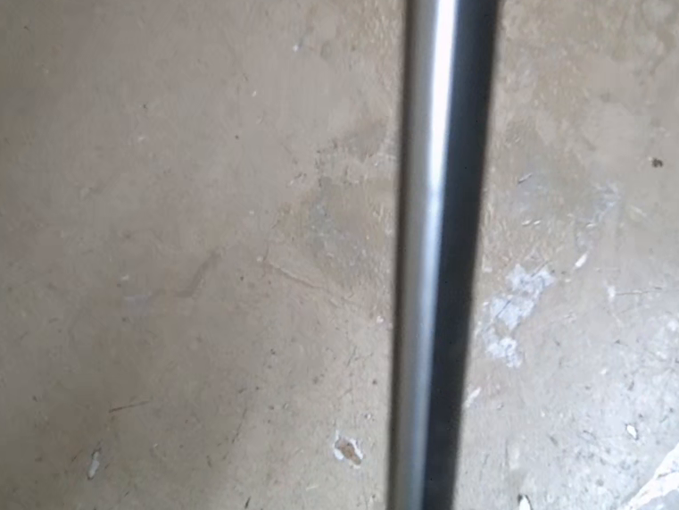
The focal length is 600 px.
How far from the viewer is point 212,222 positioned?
181 mm

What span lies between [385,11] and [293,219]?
6.7 cm

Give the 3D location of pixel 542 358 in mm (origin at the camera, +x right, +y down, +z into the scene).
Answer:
(61, 29, 174)

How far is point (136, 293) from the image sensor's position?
0.592 ft

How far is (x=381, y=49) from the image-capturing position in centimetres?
18.3

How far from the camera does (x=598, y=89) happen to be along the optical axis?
18.0cm

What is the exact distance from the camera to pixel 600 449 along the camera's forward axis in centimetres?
17.2

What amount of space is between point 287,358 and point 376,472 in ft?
0.130

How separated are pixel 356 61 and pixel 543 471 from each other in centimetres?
12.8

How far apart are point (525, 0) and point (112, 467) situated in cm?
17.8

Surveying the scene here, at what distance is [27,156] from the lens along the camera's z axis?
185mm

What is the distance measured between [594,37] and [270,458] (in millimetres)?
155

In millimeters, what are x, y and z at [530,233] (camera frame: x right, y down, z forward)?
(59, -6, 177)

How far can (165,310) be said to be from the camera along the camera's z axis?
0.590ft

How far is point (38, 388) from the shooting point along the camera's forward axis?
179mm

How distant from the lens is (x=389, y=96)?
0.182m

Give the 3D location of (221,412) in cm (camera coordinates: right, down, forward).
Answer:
(-3.2, 4.2, 17.7)
